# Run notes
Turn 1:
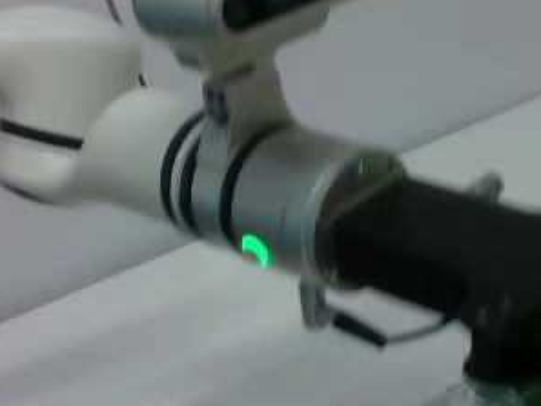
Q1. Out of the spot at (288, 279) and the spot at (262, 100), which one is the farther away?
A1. spot at (288, 279)

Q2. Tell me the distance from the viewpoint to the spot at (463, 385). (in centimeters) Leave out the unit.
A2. 42.4

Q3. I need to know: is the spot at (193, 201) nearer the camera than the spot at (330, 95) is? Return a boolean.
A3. True

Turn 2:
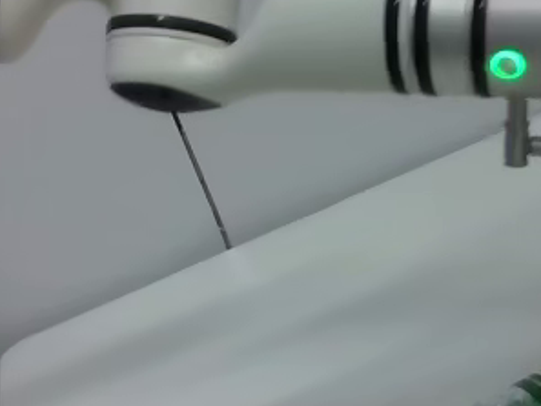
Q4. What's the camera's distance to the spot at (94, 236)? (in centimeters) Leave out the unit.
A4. 87.5

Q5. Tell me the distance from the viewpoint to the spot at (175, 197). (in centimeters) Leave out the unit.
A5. 88.2

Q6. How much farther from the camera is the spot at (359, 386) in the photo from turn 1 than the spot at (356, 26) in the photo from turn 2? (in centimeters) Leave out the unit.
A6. 14.8

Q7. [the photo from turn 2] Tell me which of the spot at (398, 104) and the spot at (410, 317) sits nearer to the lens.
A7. spot at (410, 317)

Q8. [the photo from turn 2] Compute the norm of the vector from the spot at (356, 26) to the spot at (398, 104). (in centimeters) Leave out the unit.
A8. 49.1

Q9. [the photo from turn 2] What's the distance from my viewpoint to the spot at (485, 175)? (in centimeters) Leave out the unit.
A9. 83.7

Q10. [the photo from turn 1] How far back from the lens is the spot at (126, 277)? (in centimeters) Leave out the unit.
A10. 88.2

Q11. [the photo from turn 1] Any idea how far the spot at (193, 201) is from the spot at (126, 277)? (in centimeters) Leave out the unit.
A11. 46.7

